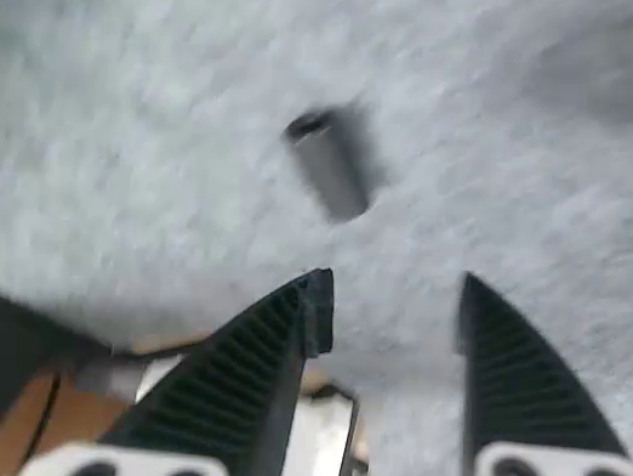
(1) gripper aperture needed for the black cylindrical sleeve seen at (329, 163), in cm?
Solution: 1.6 centimeters
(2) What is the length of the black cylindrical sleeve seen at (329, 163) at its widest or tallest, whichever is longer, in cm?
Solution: 3.7 centimeters
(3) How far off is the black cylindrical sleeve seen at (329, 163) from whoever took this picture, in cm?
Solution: 16.9 centimeters
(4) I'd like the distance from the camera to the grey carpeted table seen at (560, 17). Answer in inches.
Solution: 6.1 inches
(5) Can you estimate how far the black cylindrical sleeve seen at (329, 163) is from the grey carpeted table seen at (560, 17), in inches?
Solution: 3.1 inches
